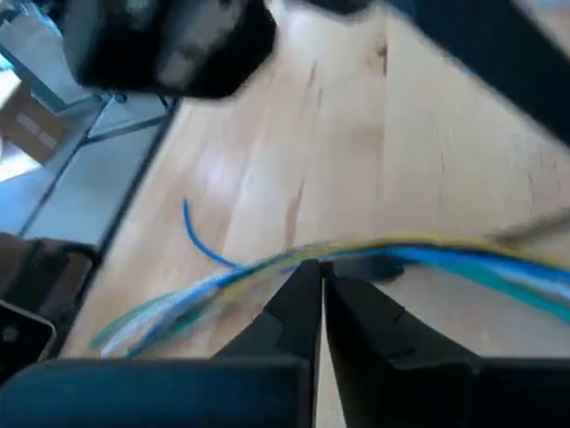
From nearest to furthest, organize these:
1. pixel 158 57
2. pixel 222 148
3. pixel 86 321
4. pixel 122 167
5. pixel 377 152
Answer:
pixel 158 57 < pixel 377 152 < pixel 86 321 < pixel 222 148 < pixel 122 167

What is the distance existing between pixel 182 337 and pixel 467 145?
0.544ft

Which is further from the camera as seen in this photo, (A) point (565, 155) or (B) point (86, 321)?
(B) point (86, 321)

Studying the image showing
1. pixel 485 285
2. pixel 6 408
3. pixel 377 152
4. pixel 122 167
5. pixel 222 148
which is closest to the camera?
pixel 6 408

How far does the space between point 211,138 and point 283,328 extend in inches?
9.57

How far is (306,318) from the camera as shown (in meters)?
0.069

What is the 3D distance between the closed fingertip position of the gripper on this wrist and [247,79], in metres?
0.074

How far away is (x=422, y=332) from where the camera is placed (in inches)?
2.51

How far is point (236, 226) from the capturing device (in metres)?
0.220

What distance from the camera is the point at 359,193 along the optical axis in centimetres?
19.2

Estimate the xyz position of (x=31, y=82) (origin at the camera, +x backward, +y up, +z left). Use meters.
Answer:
(-2.325, 0.795, 1.534)

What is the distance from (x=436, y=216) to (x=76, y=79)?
0.141 metres

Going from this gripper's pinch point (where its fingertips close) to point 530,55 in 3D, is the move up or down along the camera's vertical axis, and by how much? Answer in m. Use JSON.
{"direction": "up", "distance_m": 0.039}

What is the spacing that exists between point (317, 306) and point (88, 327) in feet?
0.662

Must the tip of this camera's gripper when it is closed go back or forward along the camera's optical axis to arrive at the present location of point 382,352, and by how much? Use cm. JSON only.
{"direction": "back", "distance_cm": 5.1}

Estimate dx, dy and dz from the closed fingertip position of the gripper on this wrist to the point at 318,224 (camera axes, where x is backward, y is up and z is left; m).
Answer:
(-0.084, 0.014, -0.005)

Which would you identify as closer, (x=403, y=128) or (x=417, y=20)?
(x=417, y=20)

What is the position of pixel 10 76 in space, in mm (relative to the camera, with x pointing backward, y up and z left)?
(-2295, 820, 1642)

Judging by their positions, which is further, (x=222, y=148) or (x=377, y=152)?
(x=222, y=148)

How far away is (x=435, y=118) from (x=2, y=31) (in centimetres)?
295.7

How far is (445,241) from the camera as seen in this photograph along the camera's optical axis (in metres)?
0.156

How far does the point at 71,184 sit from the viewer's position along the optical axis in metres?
1.998

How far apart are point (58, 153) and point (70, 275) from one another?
2380 mm

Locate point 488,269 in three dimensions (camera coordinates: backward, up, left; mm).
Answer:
(-142, -21, -76)

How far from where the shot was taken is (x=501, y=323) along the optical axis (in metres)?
0.129

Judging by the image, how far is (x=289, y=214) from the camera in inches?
8.12

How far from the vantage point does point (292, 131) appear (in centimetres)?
24.8
